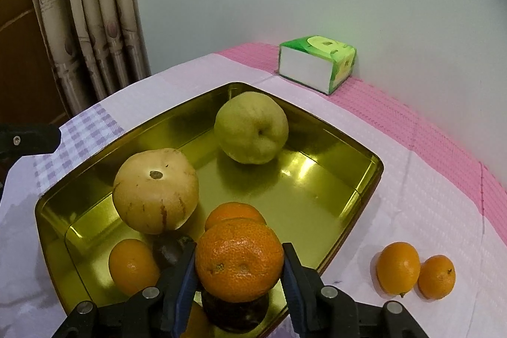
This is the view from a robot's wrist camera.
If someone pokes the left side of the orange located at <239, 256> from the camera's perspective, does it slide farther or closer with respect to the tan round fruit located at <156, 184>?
farther
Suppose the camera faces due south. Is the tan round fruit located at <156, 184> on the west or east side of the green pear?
east
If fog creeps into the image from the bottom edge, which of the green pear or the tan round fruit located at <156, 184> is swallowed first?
the tan round fruit
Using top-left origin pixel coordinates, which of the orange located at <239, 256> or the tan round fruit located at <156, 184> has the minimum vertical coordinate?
the tan round fruit
